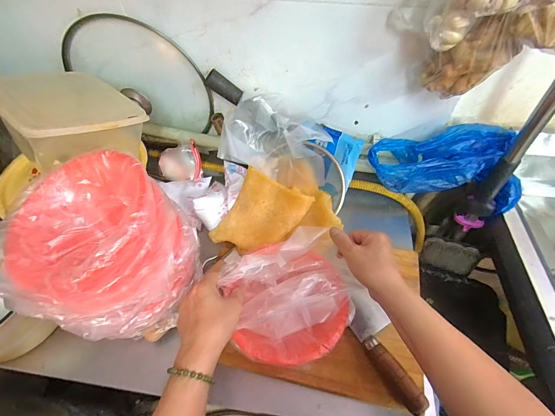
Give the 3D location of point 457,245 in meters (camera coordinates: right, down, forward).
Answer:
(0.396, 0.083, 0.650)

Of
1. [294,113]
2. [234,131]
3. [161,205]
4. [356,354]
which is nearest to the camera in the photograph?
[161,205]

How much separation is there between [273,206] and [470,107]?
43.7cm

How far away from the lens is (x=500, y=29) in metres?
0.387

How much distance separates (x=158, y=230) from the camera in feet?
1.184

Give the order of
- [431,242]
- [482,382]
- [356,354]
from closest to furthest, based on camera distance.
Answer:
[482,382]
[356,354]
[431,242]

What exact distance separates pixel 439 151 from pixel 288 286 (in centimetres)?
36.9

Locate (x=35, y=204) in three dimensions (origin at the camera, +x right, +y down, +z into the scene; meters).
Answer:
(-0.306, -0.005, 0.373)

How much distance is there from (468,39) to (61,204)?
59.5 cm

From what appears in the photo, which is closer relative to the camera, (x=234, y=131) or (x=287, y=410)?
(x=234, y=131)

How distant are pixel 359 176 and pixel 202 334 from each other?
430 millimetres

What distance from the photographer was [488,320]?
2.043ft

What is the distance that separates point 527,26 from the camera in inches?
14.54

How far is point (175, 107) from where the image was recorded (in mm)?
639

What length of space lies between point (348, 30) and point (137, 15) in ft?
1.182

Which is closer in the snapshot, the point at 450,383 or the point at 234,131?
the point at 450,383

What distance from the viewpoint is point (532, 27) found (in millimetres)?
367

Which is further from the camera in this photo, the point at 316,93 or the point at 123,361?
the point at 123,361

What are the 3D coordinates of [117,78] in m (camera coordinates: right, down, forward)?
(-0.318, -0.258, 0.588)

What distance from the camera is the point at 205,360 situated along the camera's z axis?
1.095 feet

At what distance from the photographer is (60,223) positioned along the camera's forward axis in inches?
14.15

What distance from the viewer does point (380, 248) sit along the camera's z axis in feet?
1.277

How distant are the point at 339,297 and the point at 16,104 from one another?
0.532m
